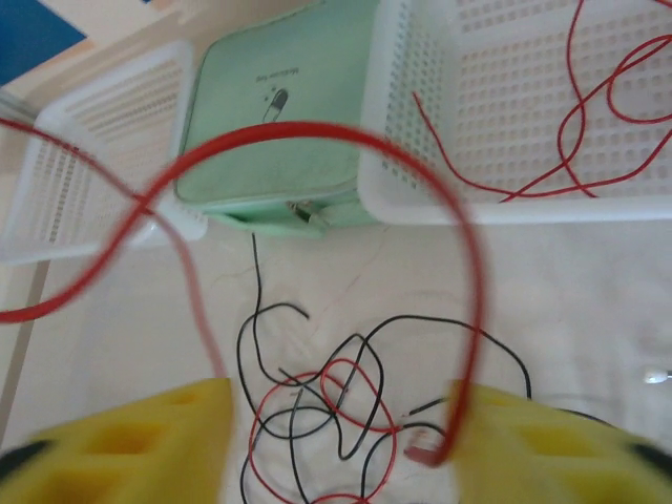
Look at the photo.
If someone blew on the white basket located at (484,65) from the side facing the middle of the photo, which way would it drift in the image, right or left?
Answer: right
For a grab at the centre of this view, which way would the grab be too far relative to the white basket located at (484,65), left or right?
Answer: left
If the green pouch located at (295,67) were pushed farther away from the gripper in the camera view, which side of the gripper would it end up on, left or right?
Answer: left
